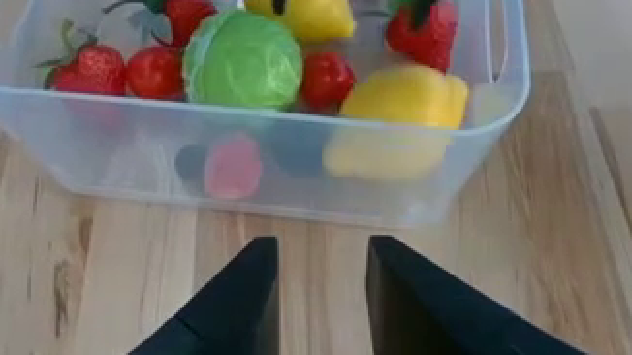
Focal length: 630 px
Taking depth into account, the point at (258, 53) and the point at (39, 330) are 137 mm apart.
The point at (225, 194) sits 252 mm from the camera.
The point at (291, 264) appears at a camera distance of 254 mm.
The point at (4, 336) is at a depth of 235 mm.
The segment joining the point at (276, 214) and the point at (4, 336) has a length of 115 mm.
